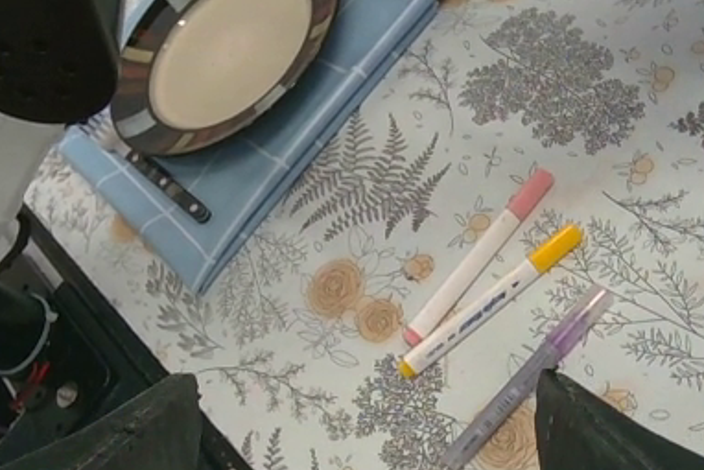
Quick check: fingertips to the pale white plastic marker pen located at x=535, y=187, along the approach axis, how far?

22.7 centimetres

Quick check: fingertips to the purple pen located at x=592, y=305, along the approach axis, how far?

14.9 centimetres

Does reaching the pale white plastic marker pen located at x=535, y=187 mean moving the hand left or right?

Right

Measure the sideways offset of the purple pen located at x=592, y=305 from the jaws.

Right: 11.0 centimetres

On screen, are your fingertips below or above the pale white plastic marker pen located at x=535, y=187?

Below

